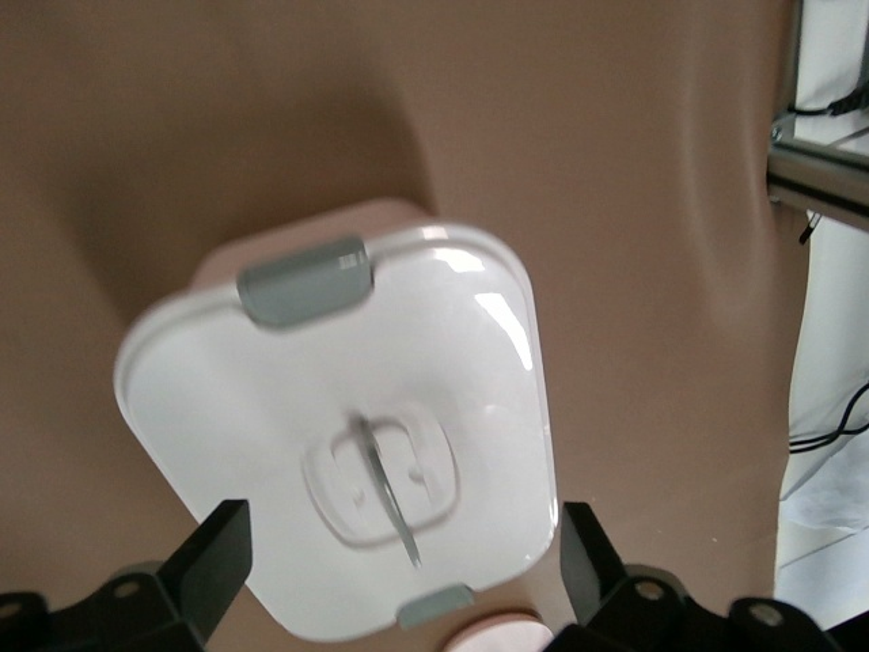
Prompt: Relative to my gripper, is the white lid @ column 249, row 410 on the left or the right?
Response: left

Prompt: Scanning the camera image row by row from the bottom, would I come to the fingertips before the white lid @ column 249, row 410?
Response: yes

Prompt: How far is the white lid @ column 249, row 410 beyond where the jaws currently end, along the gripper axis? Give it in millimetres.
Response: about 129 millimetres

